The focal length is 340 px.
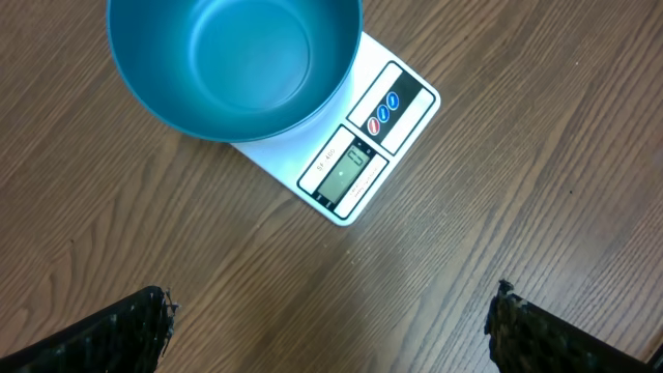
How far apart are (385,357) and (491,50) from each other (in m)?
0.31

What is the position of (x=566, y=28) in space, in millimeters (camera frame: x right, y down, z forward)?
(227, -155, 325)

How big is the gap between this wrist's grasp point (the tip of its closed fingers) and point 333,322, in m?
0.24

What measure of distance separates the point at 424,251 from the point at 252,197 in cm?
16.9

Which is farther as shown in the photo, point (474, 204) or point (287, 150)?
point (474, 204)

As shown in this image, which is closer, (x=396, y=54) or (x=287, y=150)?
(x=287, y=150)

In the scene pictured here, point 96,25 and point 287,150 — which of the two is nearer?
point 287,150

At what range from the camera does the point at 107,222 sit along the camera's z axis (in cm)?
31.5

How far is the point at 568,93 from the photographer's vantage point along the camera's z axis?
12.70 inches

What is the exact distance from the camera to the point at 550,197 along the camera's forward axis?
1.047ft

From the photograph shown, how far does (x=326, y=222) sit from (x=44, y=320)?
0.28 meters

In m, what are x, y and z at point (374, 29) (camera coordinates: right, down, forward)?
(0.040, -0.152, 0.323)

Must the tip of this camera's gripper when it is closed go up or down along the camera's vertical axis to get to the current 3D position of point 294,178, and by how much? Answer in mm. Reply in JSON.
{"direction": "up", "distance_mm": 41}

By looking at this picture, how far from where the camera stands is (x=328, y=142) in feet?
0.98

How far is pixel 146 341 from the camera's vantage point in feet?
0.28

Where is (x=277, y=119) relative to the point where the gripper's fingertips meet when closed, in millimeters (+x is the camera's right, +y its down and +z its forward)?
(-44, -88, 176)

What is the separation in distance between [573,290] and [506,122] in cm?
17.2

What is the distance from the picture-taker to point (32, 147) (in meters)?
0.32

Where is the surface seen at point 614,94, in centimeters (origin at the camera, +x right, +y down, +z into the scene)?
(27.3, -9.0, 32.3)

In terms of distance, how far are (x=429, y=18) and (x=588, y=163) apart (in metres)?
0.21

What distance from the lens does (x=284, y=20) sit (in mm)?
284

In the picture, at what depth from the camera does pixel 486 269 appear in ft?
1.04

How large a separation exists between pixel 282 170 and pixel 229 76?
9.0 centimetres

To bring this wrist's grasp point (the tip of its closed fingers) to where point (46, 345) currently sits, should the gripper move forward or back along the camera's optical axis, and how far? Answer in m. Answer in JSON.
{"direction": "back", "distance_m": 0.034}

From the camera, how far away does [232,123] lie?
0.885 feet
